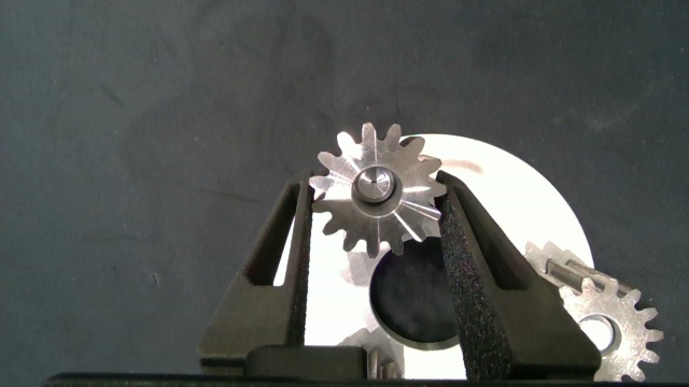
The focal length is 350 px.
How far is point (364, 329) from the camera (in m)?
0.157
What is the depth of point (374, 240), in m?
0.109
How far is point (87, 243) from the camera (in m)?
0.174
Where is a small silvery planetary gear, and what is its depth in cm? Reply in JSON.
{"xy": [379, 187], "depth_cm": 11.1}
